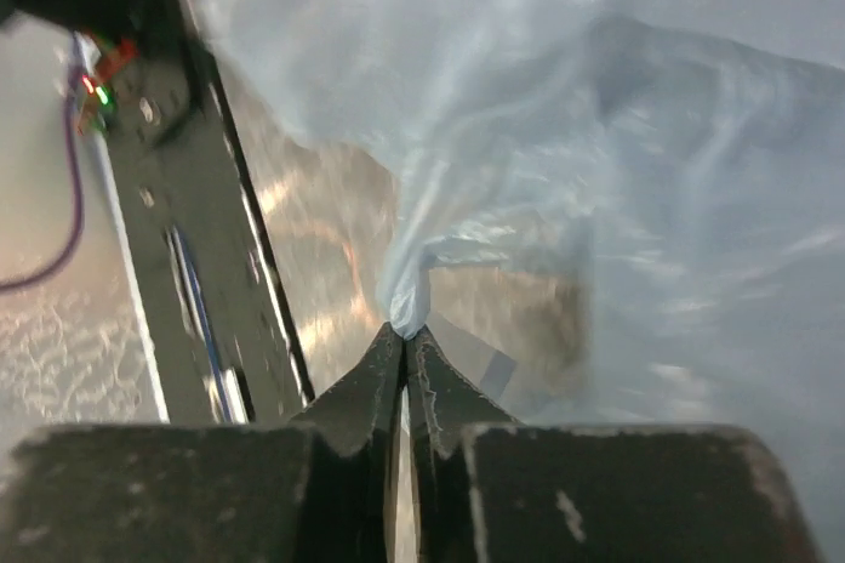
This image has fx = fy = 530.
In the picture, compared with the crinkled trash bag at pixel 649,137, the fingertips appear lower.
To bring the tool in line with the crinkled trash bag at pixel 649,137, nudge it right.
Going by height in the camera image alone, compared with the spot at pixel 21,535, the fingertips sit higher.
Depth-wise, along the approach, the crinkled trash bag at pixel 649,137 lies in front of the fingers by 0.070 metres.
